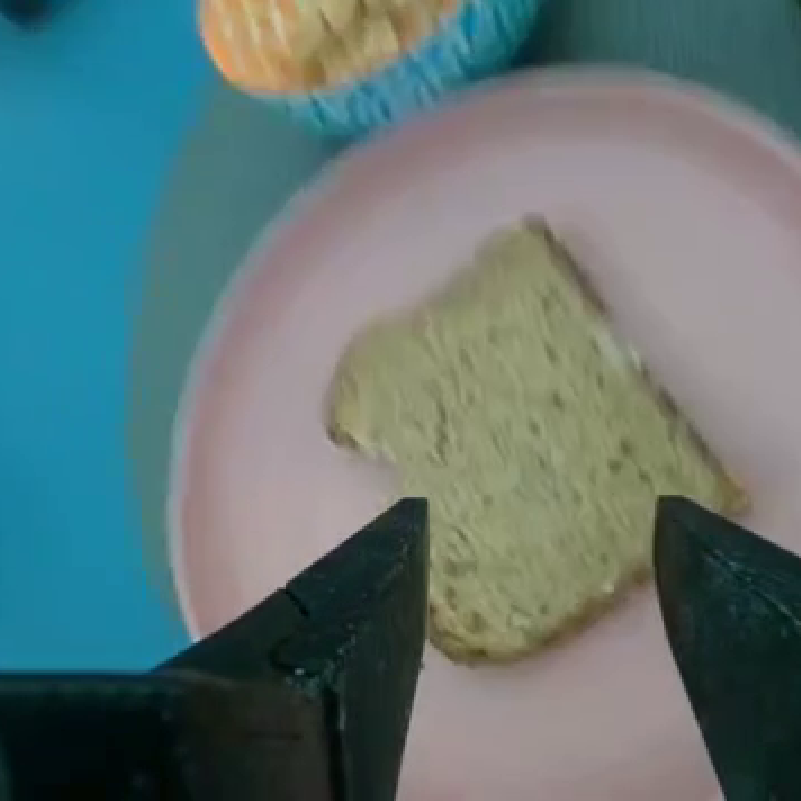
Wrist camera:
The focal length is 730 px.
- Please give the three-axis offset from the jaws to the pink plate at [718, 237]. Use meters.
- Right: 0.053 m, up: 0.030 m, forward: 0.092 m
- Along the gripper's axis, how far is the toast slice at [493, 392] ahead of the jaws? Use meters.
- 0.090 m
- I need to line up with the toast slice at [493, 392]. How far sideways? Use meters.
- Left: 0.004 m
